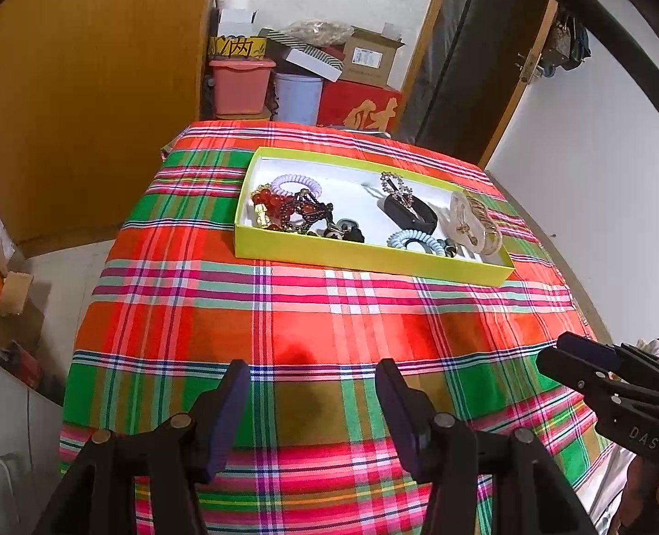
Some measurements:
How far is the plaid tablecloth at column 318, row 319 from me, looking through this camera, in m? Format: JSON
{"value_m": 0.205}
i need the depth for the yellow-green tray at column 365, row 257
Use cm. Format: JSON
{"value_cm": 23.1}
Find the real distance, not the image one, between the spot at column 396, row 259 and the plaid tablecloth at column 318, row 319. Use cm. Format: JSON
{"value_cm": 8.4}
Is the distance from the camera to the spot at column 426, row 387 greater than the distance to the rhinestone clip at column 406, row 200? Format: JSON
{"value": false}
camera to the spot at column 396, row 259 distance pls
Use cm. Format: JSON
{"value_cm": 23.6}
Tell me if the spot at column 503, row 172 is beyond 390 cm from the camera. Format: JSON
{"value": false}
